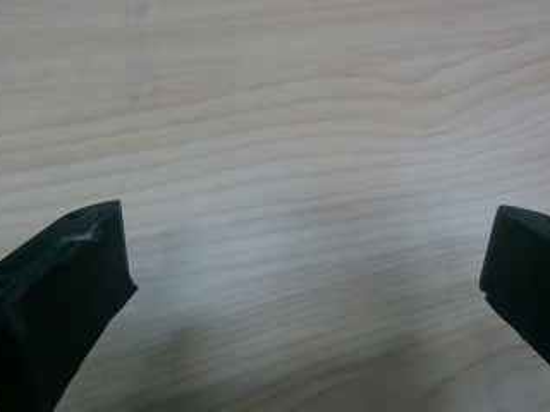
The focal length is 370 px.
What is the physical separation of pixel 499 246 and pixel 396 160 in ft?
0.220

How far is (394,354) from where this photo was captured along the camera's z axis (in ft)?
0.361

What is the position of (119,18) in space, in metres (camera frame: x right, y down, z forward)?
(-0.081, -0.099, 0.193)

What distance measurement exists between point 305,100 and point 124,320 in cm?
11.1

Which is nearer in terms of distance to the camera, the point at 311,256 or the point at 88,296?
the point at 88,296

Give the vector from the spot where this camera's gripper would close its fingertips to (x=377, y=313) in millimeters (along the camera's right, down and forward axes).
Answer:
(24, 26, 2)

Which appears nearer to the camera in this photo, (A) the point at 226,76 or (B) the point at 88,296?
(B) the point at 88,296

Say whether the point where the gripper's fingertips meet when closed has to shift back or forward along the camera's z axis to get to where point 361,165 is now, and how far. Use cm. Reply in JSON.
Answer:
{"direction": "forward", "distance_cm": 3.0}

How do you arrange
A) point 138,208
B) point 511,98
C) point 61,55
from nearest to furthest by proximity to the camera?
point 138,208 < point 511,98 < point 61,55

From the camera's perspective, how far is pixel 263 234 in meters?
0.130

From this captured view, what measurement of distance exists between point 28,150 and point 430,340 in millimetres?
166

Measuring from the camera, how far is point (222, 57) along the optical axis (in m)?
0.176

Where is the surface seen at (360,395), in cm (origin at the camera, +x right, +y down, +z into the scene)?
(2.4, 5.4, 10.5)

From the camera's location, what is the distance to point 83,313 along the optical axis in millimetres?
69

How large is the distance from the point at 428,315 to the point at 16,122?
17.9cm

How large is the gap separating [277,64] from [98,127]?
8.4cm

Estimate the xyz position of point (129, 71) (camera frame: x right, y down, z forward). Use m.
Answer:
(-0.068, -0.063, 0.172)

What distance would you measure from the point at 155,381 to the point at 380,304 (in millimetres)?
72

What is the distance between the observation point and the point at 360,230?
13.0cm

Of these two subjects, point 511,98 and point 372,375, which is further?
point 511,98

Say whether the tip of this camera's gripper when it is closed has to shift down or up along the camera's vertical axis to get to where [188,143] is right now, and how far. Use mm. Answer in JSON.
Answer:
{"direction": "up", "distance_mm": 33}

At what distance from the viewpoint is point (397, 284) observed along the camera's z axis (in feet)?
0.395

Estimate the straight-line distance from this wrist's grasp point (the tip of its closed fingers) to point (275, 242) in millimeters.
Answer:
18

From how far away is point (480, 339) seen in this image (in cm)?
11.1

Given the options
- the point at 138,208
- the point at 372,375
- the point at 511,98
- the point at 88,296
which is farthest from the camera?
the point at 511,98

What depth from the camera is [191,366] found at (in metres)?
0.110

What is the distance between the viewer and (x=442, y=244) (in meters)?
0.126
